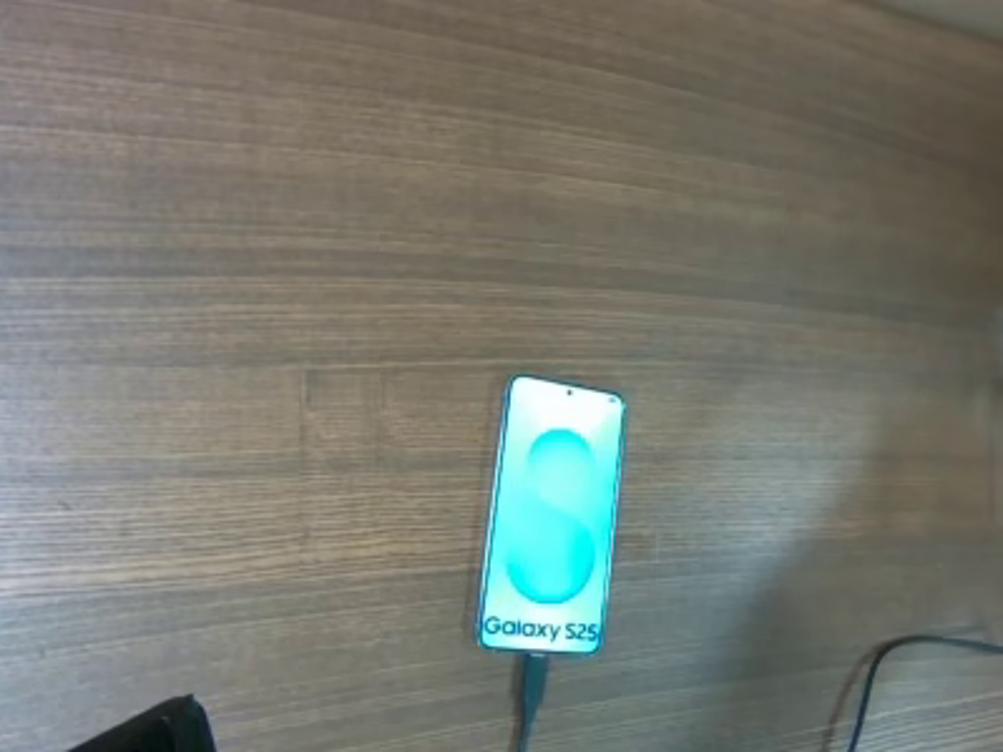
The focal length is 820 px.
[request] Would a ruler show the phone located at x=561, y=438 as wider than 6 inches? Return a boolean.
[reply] false
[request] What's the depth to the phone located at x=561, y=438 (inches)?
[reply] 17.6 inches
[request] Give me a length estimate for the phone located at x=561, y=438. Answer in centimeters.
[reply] 14.5 centimeters
